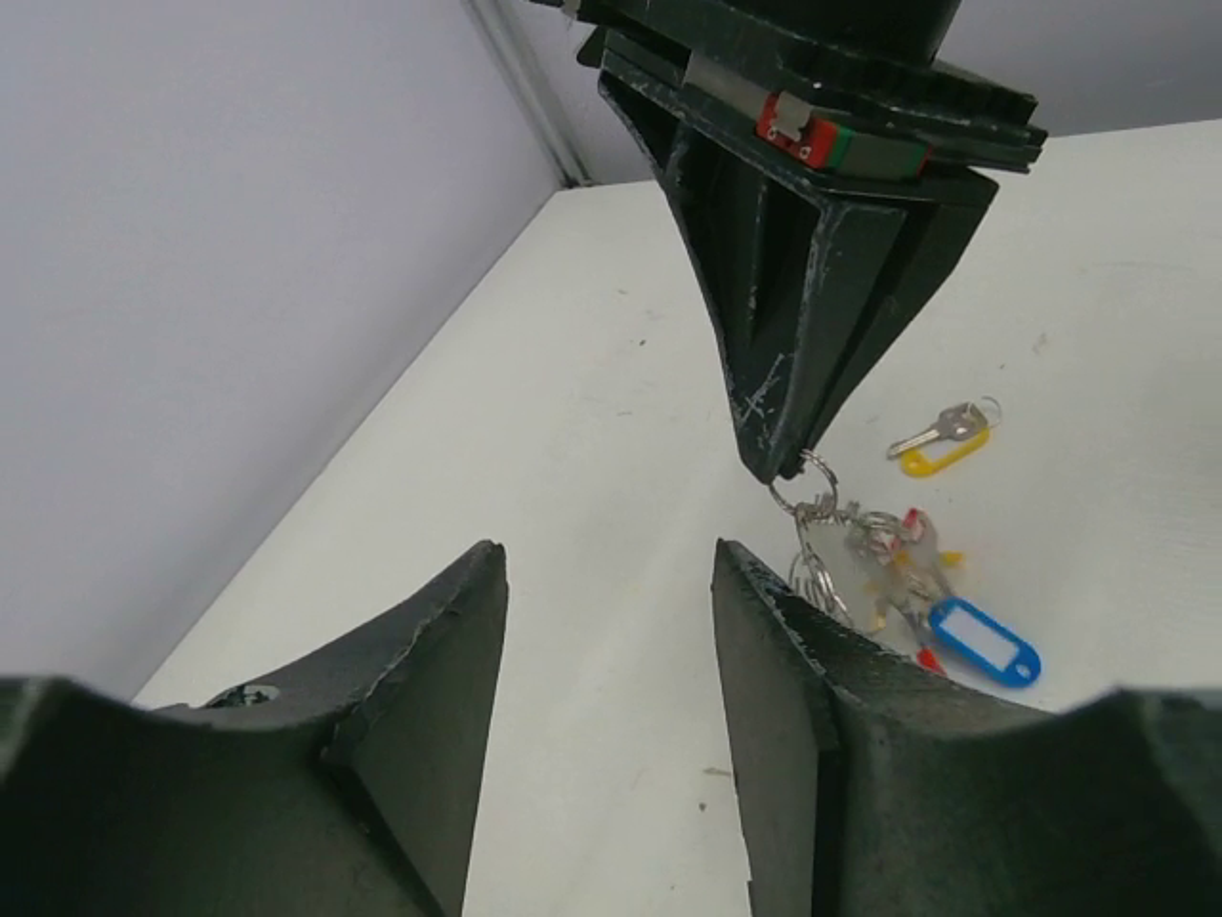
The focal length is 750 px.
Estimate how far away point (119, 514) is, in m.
0.578
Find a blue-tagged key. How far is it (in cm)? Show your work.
Position in the image: (961, 625)
Edge pixels: (970, 662), (997, 623)
Size in the image = √((997 − 970)² + (662 − 623)²) = 47 px
Physical size ≈ 2.1 cm
Distance = focal length × physical size / size in the image = 750 × 2.1 / 47 = 33.5 cm
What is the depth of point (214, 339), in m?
0.611
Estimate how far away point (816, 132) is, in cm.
13.8
